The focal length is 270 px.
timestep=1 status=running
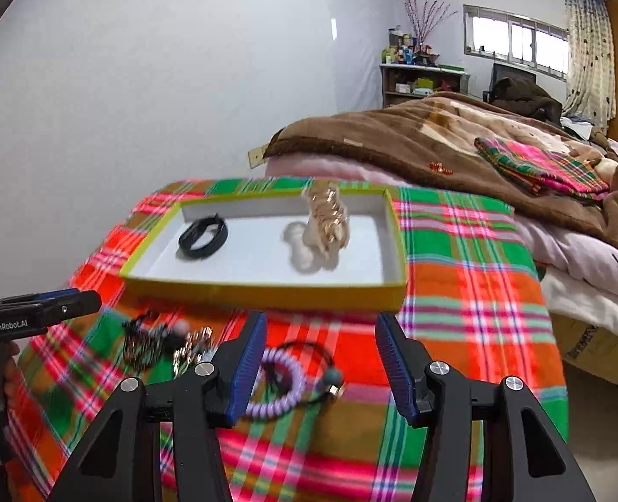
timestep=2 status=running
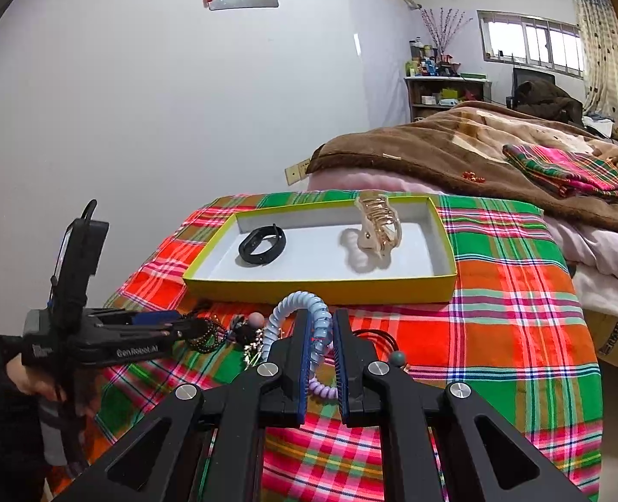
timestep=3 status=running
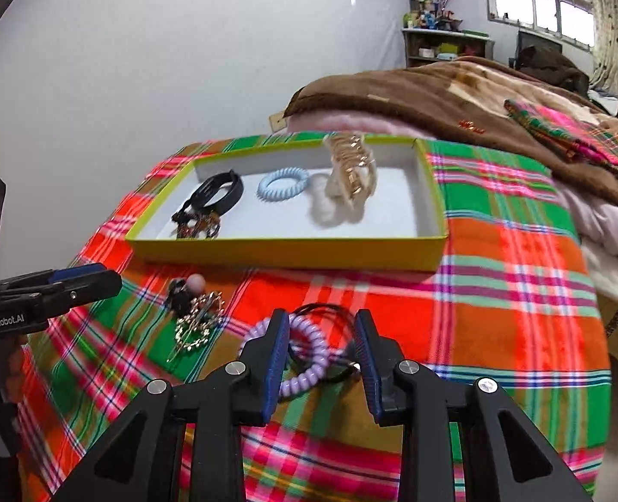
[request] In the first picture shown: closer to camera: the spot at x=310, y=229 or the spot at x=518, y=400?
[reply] the spot at x=518, y=400
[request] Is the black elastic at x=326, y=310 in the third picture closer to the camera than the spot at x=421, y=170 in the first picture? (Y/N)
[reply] Y
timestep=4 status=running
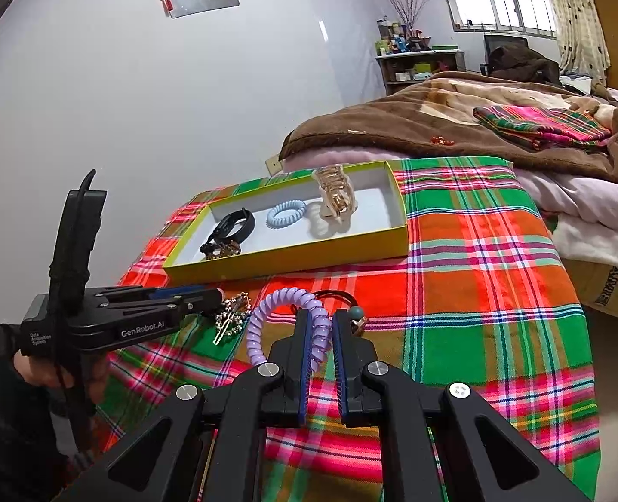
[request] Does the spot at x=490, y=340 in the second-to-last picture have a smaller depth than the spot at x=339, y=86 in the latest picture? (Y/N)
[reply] Y
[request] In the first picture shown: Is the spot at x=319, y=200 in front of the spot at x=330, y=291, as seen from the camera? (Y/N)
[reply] N
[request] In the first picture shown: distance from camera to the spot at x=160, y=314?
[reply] roughly 225 mm
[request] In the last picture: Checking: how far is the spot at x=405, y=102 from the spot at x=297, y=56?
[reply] roughly 999 mm
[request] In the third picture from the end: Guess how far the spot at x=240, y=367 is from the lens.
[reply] roughly 204 mm
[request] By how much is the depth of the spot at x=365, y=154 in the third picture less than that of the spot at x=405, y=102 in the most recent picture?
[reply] 430 mm
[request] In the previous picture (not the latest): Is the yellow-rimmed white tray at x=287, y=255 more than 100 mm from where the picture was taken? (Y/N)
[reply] Y
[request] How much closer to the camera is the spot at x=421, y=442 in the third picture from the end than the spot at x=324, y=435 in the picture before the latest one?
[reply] 66 mm
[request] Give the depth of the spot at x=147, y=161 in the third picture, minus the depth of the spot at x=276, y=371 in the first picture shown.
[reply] 646 mm
